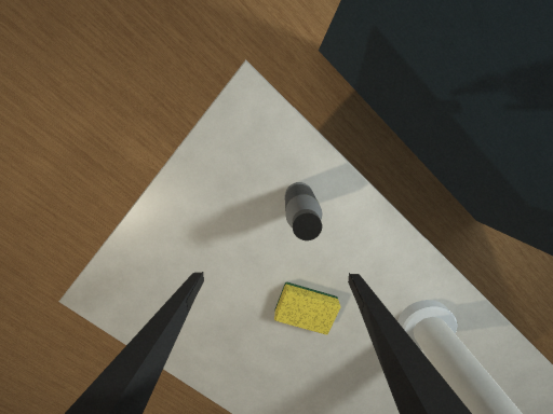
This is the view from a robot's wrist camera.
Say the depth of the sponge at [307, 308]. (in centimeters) That's 39.6cm.
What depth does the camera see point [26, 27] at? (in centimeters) 101.0cm, roughly.
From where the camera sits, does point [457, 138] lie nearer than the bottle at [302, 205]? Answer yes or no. No
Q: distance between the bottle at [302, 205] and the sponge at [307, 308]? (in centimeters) Best guess: 20.9cm.
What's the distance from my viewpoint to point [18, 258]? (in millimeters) Looks like 1320mm.
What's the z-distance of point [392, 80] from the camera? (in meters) 0.747m.
